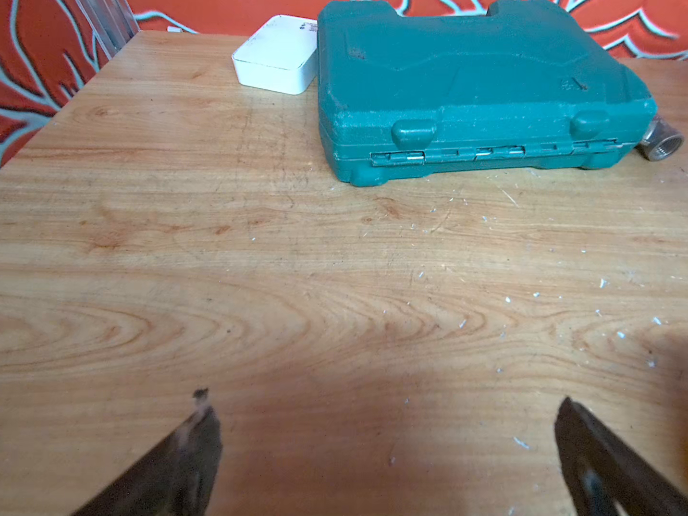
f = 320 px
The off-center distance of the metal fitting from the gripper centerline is 22.7cm right.
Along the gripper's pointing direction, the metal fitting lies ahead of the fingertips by 20.0cm.
